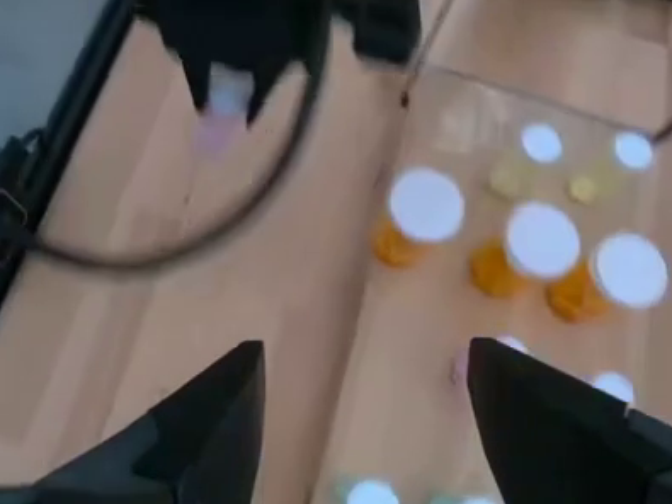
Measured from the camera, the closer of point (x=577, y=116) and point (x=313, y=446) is point (x=313, y=446).
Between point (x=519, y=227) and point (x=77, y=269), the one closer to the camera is point (x=519, y=227).
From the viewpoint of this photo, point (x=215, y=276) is 0.40 meters away.
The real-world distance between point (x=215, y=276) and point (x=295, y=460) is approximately 0.14 meters.
